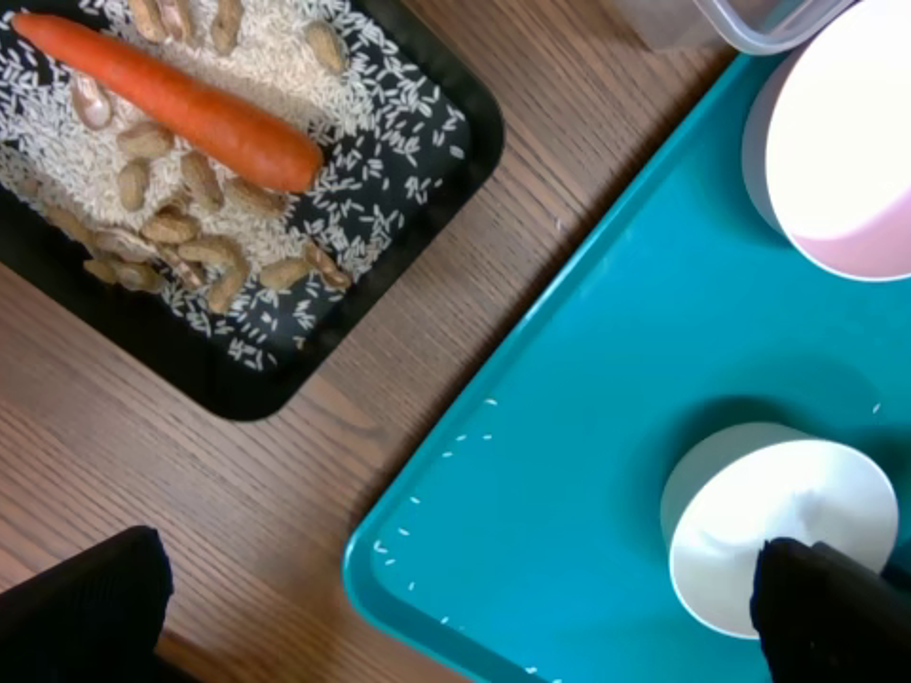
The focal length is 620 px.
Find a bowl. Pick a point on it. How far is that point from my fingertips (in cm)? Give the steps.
Where the fingertips would meet: pixel (456, 561), depth ≈ 9.5 cm
Bowl: pixel (767, 482), depth ≈ 34.2 cm
Forward = object depth - fingertip depth = 34.2 - 9.5 = 24.7 cm
Right of the fingertips ≈ 17.1 cm
Down from the fingertips ≈ 4.4 cm
Straight-line distance = sqrt(forward^2 + right^2 + down^2) = sqrt(24.7^2 + 17.1^2 + 4.4^2) = 30.4 cm
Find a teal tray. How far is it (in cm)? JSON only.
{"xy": [691, 334], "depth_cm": 32.6}
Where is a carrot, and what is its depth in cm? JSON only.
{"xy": [268, 152], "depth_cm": 25.8}
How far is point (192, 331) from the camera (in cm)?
30.5
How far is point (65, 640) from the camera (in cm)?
7.2
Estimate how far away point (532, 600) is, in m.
0.373
